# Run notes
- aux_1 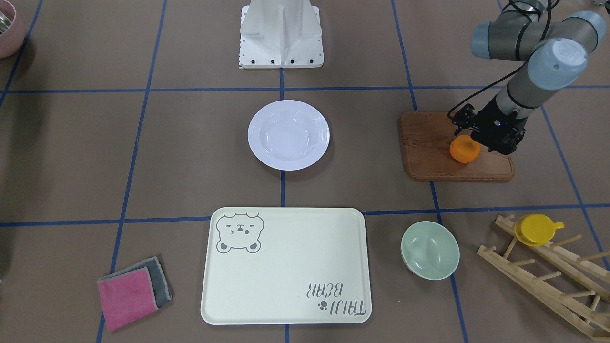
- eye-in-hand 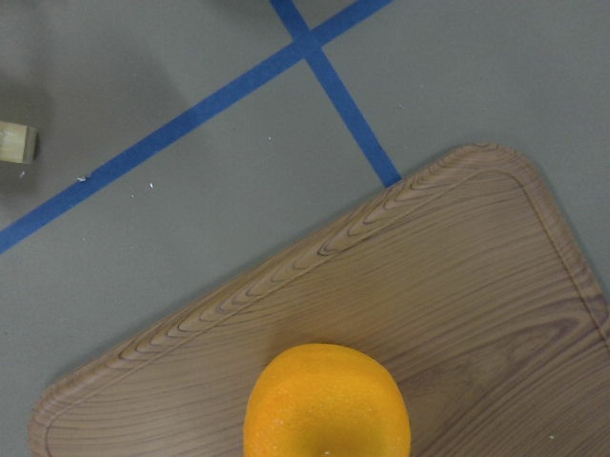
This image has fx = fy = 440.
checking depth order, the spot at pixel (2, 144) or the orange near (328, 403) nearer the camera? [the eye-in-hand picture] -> Should be the orange near (328, 403).
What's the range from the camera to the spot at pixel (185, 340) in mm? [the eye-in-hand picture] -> That's 223 mm.
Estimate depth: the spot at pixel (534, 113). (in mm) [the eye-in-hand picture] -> I'd estimate 230 mm.
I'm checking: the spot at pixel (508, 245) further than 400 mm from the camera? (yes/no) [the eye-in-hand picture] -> no
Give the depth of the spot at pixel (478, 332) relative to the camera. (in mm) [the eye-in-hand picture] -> 225 mm or so.
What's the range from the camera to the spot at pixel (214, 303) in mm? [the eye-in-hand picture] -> 223 mm.
